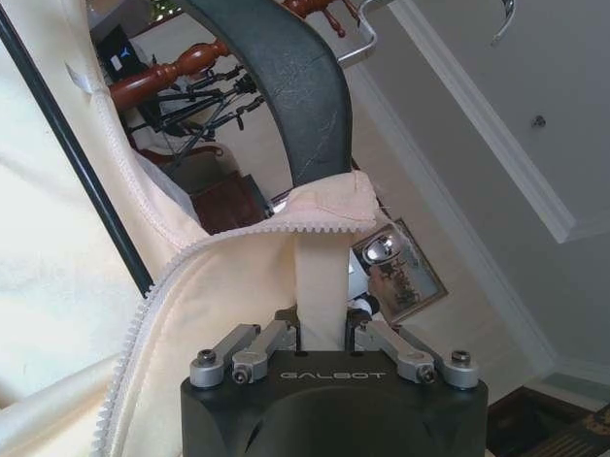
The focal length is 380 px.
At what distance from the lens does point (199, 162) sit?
297.0 centimetres

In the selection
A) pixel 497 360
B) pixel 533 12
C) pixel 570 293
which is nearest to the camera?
pixel 533 12

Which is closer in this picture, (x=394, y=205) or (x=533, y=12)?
(x=533, y=12)

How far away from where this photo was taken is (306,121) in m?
0.181

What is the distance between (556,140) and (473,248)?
1.417m

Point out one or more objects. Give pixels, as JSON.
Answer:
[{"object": "cream strip", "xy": [321, 307]}]

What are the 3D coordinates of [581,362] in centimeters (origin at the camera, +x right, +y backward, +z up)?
(217.3, -298.2, -105.6)

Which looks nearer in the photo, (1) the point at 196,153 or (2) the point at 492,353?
(1) the point at 196,153

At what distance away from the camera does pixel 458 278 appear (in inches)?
135.36

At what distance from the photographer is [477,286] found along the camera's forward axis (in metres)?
3.421

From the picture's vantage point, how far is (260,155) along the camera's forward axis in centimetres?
371.3

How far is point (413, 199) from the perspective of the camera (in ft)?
11.847

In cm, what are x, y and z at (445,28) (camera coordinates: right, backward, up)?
(98.4, -266.7, 140.6)

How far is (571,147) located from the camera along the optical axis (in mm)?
2203

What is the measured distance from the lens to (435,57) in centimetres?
280.0

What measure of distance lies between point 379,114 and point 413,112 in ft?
1.547

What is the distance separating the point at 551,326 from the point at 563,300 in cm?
45.6
